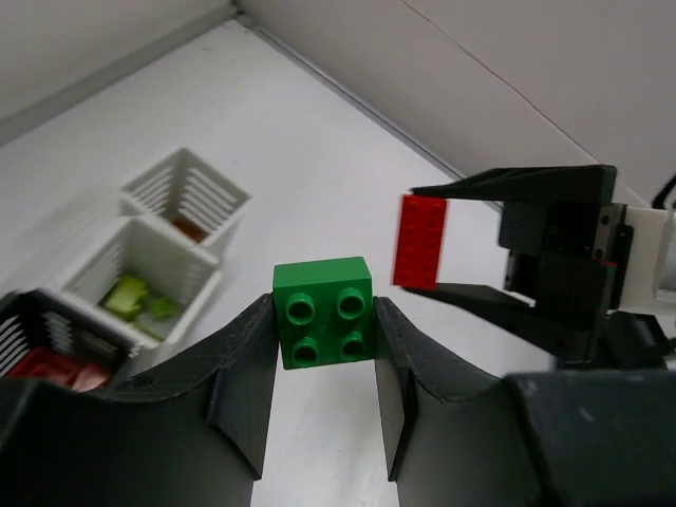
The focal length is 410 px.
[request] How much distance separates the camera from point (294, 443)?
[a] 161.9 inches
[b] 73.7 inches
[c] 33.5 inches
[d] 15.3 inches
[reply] [d]
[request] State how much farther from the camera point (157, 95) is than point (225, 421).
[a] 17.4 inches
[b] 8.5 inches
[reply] [a]
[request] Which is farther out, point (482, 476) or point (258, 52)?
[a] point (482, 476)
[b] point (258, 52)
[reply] [b]
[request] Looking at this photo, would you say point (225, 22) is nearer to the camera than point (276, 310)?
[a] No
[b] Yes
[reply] [a]
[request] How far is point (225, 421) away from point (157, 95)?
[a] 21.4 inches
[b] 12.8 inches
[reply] [a]
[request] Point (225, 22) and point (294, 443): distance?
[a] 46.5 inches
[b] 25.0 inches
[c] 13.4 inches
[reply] [b]
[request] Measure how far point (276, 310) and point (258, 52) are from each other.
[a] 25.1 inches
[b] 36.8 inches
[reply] [a]
